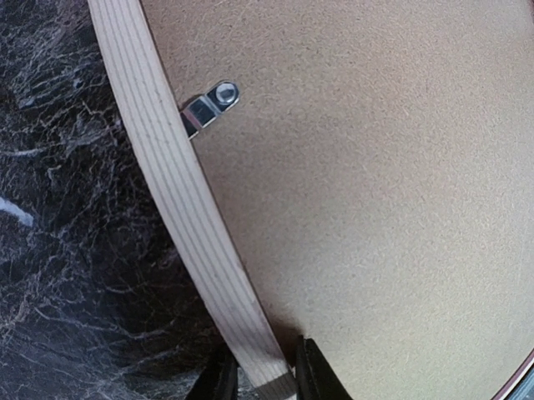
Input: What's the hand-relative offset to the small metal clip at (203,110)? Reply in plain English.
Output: 2.0 cm to the left, 7.8 cm up and 2.7 cm forward in the hand's frame.
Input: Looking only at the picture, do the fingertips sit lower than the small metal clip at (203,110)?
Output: Yes.
